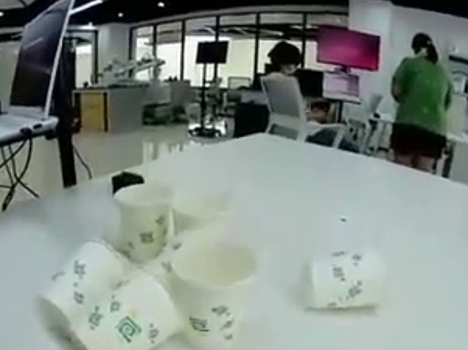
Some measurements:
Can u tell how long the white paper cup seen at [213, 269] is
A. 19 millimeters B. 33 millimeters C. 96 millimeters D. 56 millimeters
C

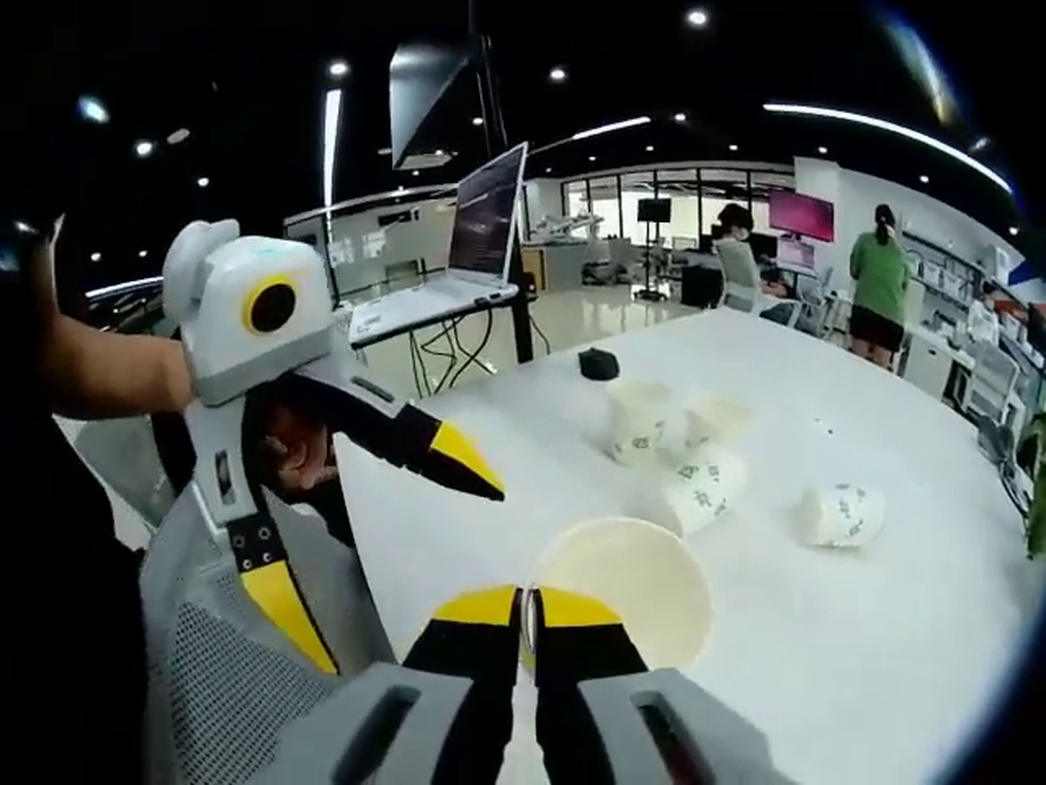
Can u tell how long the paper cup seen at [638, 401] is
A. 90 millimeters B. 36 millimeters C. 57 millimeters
A

